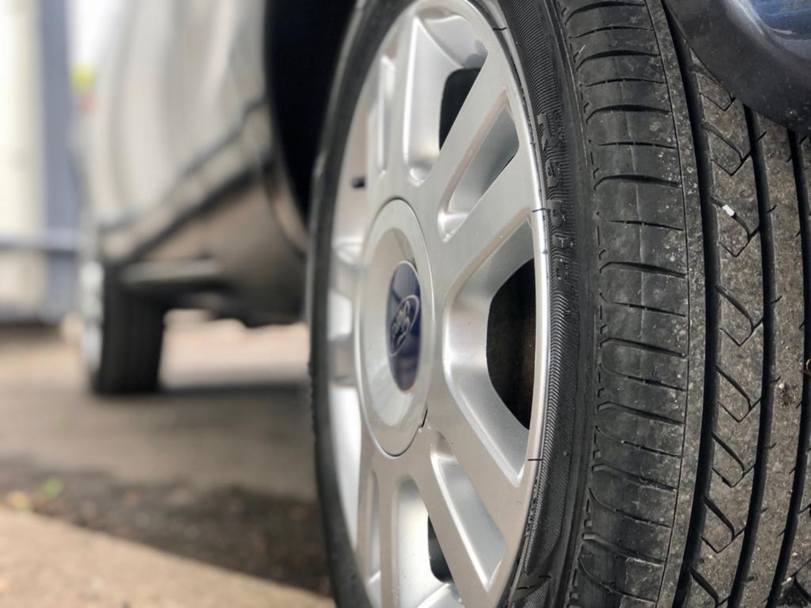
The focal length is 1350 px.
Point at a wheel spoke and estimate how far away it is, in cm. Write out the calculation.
Pixel: (400, 95)
Endpoints: (393, 172), (408, 19)
Size in pixels = sqrt((408 - 393)^2 + (172 - 19)^2) = 154 px
Physical size ≈ 10.0 cm
Distance from the camera = focal length * physical size / size in pixels = 1350 * 10.0 / 154 = 87.7 cm
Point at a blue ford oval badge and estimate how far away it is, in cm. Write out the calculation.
Pixel: (404, 325)
Endpoints: (404, 262), (404, 390)
Size in pixels = 390 - 262 = 128 px
Physical size ≈ 8.1 cm
Distance from the camera = focal length * physical size / size in pixels = 1350 * 8.1 / 128 = 85.4 cm
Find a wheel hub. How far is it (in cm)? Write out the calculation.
Pixel: (396, 326)
Endpoints: (394, 455), (396, 199)
Size in pixels = sqrt((396 - 394)^2 + (455 - 199)^2) = 256 px
Physical size ≈ 16.3 cm
Distance from the camera = focal length * physical size / size in pixels = 1350 * 16.3 / 256 = 86.0 cm
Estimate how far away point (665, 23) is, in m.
0.696
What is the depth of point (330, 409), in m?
0.972
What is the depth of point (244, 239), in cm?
126.8
